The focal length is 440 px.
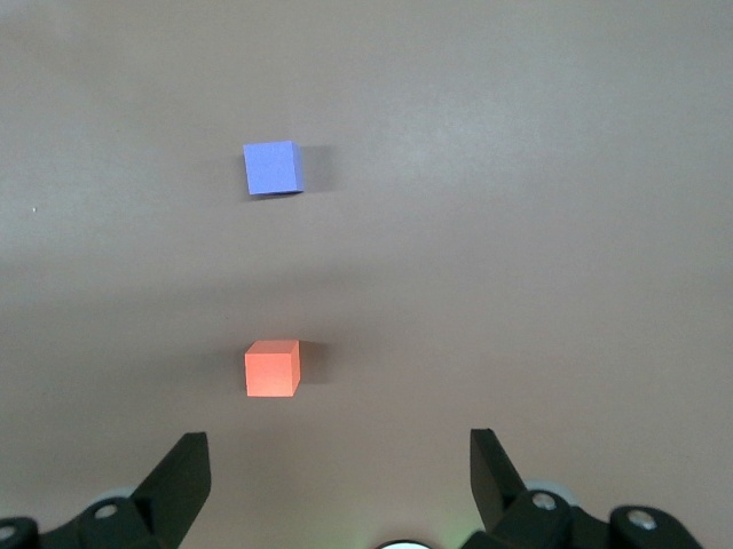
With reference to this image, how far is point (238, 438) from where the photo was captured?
66.7 centimetres

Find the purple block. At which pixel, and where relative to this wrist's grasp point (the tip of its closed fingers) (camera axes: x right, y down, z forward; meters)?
(273, 168), offset (-0.106, -0.190, 0.372)

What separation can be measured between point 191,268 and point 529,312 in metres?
0.48

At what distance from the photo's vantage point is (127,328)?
0.64m

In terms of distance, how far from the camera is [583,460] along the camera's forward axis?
2.162ft

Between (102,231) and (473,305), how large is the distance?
20.83 inches

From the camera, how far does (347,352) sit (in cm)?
63.8

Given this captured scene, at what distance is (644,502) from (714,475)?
10.8 cm

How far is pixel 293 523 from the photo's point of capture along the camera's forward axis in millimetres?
691

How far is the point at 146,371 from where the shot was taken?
65.1cm

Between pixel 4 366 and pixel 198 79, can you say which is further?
pixel 4 366

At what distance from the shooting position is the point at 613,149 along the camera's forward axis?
0.58 m

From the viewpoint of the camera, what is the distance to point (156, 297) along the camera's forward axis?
631 millimetres

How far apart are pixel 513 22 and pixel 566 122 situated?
0.14 m

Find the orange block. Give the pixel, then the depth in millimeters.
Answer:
[273, 368], 584 millimeters

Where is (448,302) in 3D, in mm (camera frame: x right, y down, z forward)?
(110, 37, 621)

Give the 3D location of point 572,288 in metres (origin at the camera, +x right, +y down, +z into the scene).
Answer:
(0.281, 0.017, 0.612)

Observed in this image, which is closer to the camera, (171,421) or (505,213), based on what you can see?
(505,213)

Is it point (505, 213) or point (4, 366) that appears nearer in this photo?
point (505, 213)
